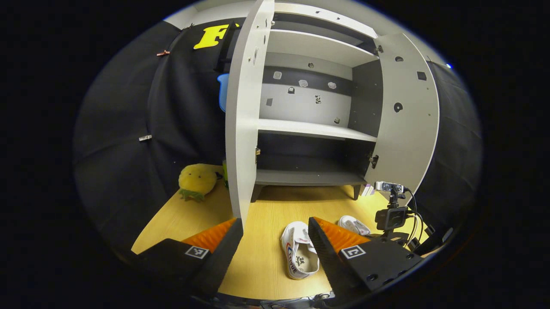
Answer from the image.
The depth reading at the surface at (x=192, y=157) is 0.75 metres.
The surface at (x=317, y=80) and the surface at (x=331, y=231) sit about 0.72 metres from each other.
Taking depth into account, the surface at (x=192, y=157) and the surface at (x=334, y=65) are 1.04 metres apart.
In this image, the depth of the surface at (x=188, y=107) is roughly 0.65 metres.
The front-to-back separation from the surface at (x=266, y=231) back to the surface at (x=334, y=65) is 0.16 metres.
